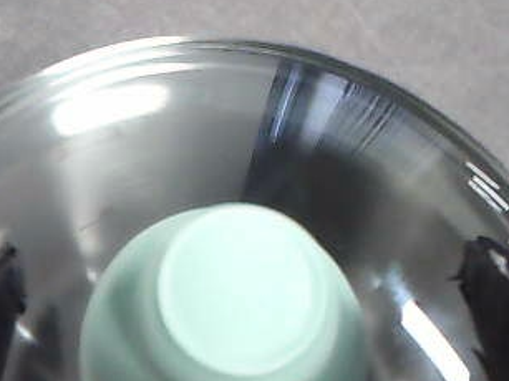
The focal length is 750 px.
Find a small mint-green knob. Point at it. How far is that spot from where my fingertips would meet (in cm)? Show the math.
Where the fingertips would meet: pixel (250, 264), depth ≈ 12.3 cm
Small mint-green knob: pixel (231, 333), depth ≈ 11.0 cm
Forward = object depth - fingertip depth = 11.0 - 12.3 = -1.3 cm
Right of the fingertips ≈ -0.3 cm
Down from the fingertips ≈ 0.7 cm
Total distance = sqrt(forward^2 + right^2 + down^2) = sqrt((-1.3)^2 + (-0.3)^2 + 0.7^2) = 1.5 cm
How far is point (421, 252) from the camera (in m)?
0.17
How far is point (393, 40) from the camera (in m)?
0.39
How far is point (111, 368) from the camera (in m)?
0.12
